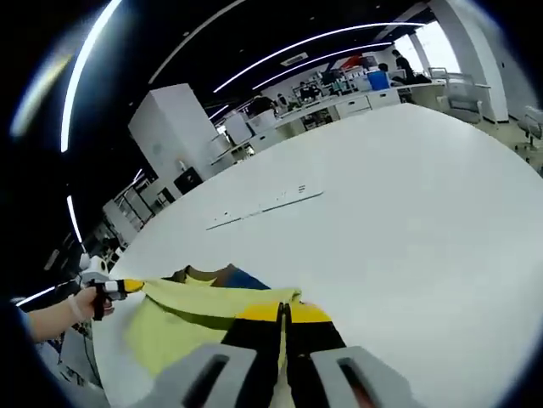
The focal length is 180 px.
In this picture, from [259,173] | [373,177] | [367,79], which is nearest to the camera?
[373,177]

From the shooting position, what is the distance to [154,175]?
272.9cm

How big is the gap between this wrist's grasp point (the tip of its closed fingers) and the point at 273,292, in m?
0.04

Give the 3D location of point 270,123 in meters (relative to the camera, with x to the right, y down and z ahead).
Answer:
(-0.135, -1.202, 2.074)

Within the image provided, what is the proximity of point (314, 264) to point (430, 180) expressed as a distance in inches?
7.93

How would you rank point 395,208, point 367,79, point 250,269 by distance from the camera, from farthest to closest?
point 367,79
point 250,269
point 395,208

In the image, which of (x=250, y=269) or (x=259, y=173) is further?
(x=259, y=173)

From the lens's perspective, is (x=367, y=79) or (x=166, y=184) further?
(x=166, y=184)

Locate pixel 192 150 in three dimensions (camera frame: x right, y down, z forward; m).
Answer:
(-1.370, -1.043, 2.390)

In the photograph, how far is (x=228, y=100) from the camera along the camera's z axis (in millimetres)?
4877

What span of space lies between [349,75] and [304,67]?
1.66m

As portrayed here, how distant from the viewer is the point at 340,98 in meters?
2.02

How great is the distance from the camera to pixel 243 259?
0.26 metres

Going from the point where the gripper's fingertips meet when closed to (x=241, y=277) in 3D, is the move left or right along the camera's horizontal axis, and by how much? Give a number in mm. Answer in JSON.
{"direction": "left", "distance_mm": 60}

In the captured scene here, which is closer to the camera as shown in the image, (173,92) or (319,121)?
(173,92)

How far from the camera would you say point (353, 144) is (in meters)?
0.41

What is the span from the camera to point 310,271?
0.18 meters

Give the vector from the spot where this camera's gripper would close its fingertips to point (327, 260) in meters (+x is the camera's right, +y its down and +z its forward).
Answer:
(0.038, -0.009, 0.056)

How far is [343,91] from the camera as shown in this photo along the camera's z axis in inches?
165.02

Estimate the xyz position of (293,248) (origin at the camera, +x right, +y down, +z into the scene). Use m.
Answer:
(0.017, 0.039, 0.224)

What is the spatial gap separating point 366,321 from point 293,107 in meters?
5.48

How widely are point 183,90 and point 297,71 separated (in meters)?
4.36

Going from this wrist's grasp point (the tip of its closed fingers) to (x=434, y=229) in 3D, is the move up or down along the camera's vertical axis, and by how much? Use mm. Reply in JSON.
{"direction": "up", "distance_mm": 43}

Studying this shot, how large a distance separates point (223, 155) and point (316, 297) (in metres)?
2.55

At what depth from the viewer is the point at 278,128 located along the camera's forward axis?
6.861ft

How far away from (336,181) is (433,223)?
0.19 metres

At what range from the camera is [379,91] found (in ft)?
4.67
